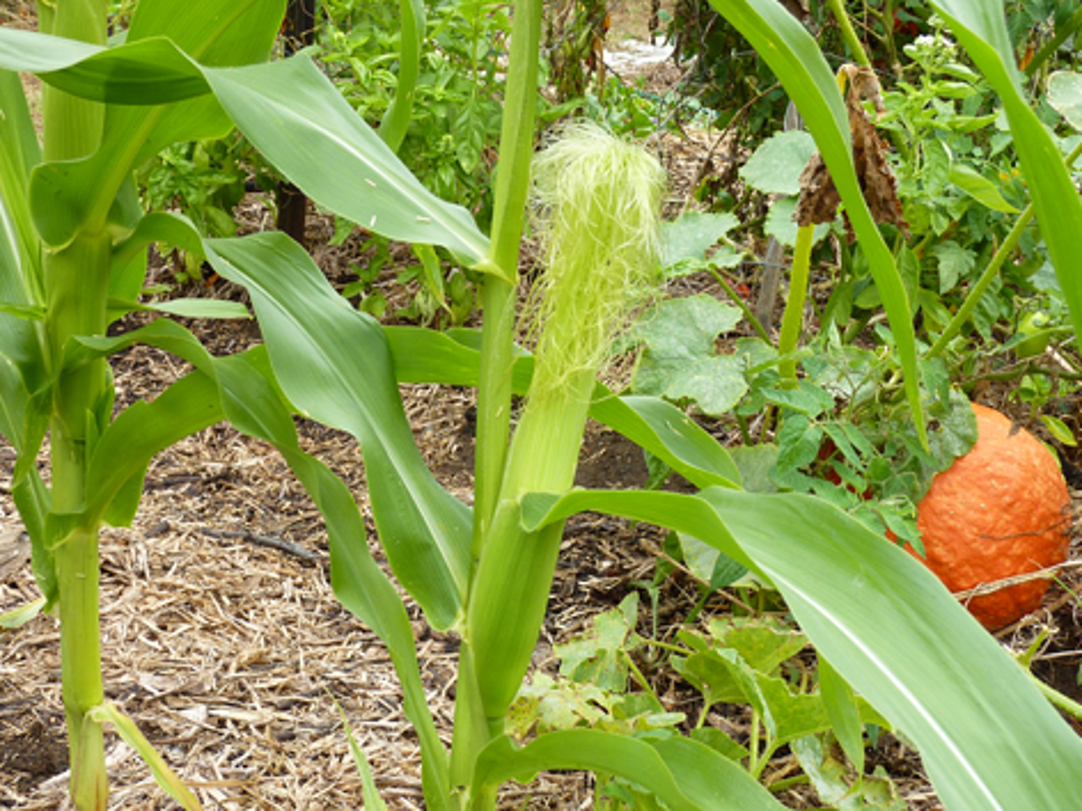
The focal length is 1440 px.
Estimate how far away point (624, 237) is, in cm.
68.5
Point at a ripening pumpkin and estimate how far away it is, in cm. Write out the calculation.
Location: (998, 518)
Edges: (989, 628), (1007, 418)
Apparent size = √((1007 − 989)² + (628 − 418)²) = 211 px
Actual size ≈ 15.9 cm
Depth = focal length × actual size / apparent size = 1440 × 15.9 / 211 = 108.5 cm
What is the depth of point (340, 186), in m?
0.67
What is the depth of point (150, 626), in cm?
113.1
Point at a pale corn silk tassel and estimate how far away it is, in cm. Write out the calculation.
Location: (590, 250)
Edges: (567, 390), (610, 134)
Apparent size = √((610 − 567)² + (390 − 134)²) = 260 px
Actual size ≈ 12.3 cm
Depth = focal length × actual size / apparent size = 1440 × 12.3 / 260 = 68.1 cm
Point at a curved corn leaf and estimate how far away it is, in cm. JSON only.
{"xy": [255, 108], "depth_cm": 66.4}
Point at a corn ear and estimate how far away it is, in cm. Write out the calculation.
Location: (565, 376)
Edges: (487, 715), (615, 138)
Apparent size = √((615 − 487)² + (715 − 138)²) = 591 px
Actual size ≈ 28.0 cm
Depth = focal length × actual size / apparent size = 1440 × 28.0 / 591 = 68.2 cm
